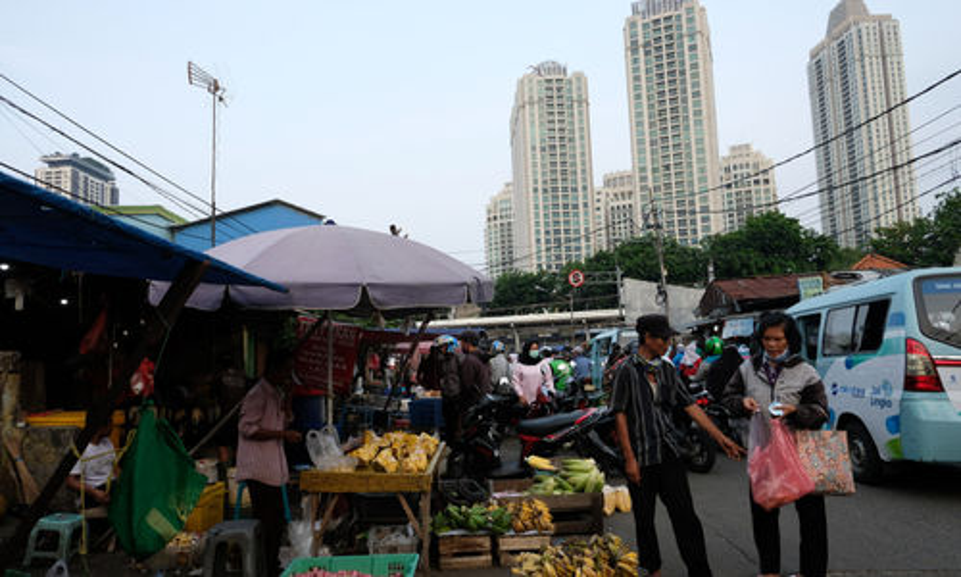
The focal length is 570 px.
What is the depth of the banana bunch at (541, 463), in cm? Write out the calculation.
Endpoints: (524, 460), (557, 467)
Actual size ≈ 36.4 cm
Size in the image = sqrt((557 - 524)^2 + (467 - 460)^2) = 34 px
Distance = focal length * actual size / size in the image = 570 * 36.4 / 34 = 610.2 cm
